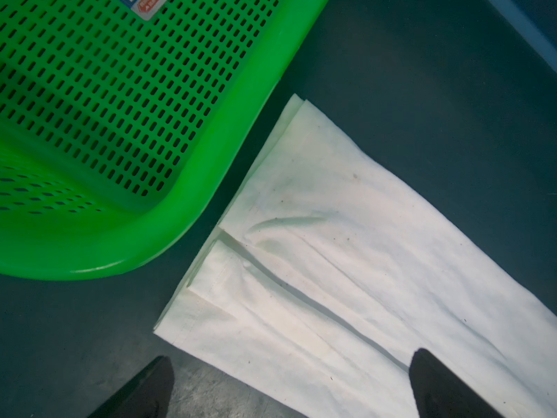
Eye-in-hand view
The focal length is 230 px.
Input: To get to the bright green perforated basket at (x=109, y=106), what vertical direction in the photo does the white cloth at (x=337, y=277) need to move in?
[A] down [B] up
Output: [B]
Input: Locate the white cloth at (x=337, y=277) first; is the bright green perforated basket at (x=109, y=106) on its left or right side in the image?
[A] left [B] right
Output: [A]
